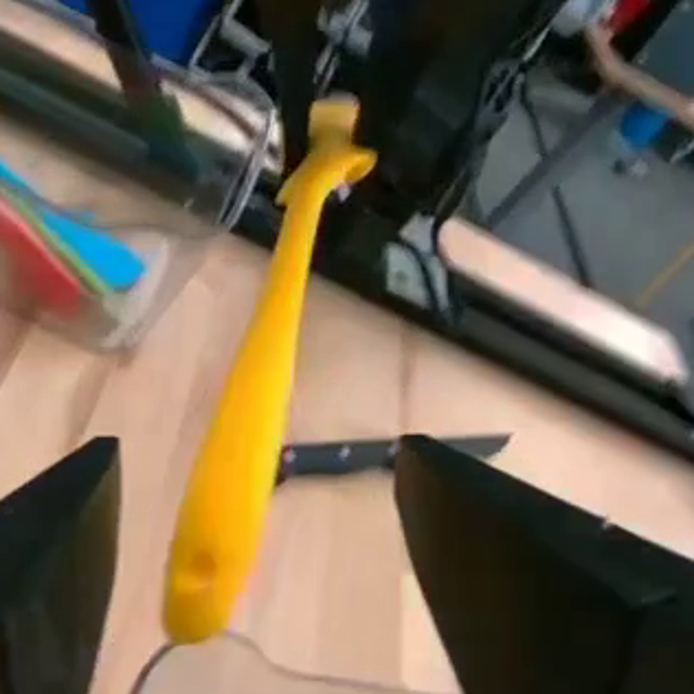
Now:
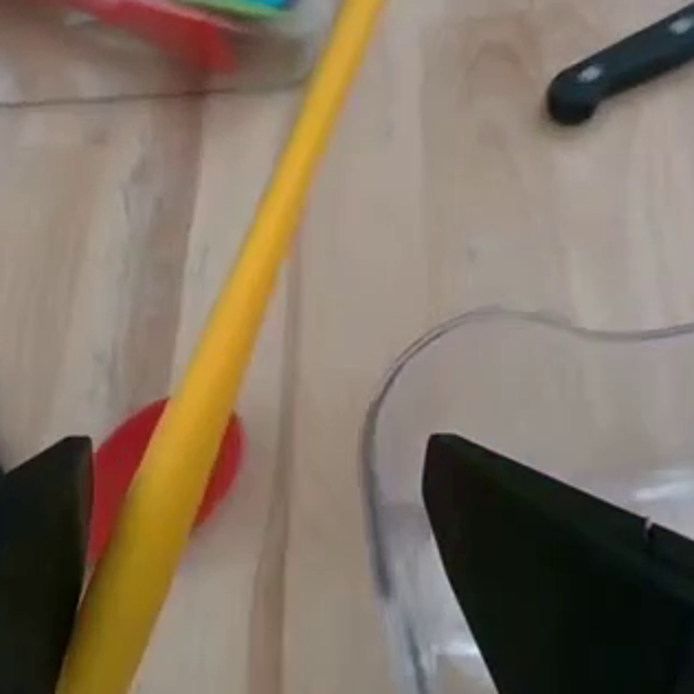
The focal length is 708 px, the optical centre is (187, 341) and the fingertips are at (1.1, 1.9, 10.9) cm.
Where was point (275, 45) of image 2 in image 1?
[100, 315]
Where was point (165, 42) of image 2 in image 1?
[22, 265]
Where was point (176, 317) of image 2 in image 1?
out of view
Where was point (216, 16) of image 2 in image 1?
[72, 274]
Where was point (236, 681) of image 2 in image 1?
out of view
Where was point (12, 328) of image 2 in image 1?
out of view
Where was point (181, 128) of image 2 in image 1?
[1, 337]
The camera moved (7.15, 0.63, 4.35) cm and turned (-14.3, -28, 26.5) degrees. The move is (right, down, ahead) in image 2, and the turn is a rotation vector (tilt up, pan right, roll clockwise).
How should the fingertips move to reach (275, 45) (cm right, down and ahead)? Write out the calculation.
Match in image 1: (100, 315)
Lens distortion: small
Without the rotation = (100, 315) rotated by (14.3, 28, -26.5) degrees = (403, 90)
Disparity in x = 403 - 275 = 128 px
Pixels from centre = 403 - 187 = 216 px
Depth = (focal length * move right - pixels from centre * move ahead) / disparity = (708 * 7.15 - 216 * 4.35) / 128 = (5062.2 - 939.6) / 128 = 4122.6 / 128 = 32.2 cm
Right of the camera = (x - centre x) * depth / focal length = (275 - 187) * 32.2 / 708 = 4.0 cm
Down from the camera = (y - centre y) * depth / focal length = (45 - 341) * 32.2 / 708 = -13.5 cm
From the fingertips = (right, down, depth) - fingertips = (4.0, -13.5, 32.2) - (1.1, 1.9, 10.9) = (2.9, -15.4, 21.3) cm
Between the fingers? no
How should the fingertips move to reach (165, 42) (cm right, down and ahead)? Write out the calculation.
Match in image 1: (22, 265)
Lens distortion: small
Without the rotation = (22, 265) rotated by (14.3, 28, -26.5) degrees = (304, 87)
Disparity in x = 304 - 165 = 139 px
Pixels from centre = 304 - 187 = 117 px
Depth = (focal length * move right - pixels from centre * move ahead) / disparity = (708 * 7.15 - 117 * 4.35) / 139 = (5062.2 - 508.95) / 139 = 4553.25 / 139 = 32.8 cm
Right of the camera = (x - centre x) * depth / focal length = (165 - 187) * 32.8 / 708 = -1.0 cm
Down from the camera = (y - centre y) * depth / focal length = (42 - 341) * 32.8 / 708 = -13.9 cm
From the fingertips = (right, down, depth) - fingertips = (-1.0, -13.9, 32.8) - (1.1, 1.9, 10.9) = (-2.1, -15.8, 21.9) cm
Between the fingers? no
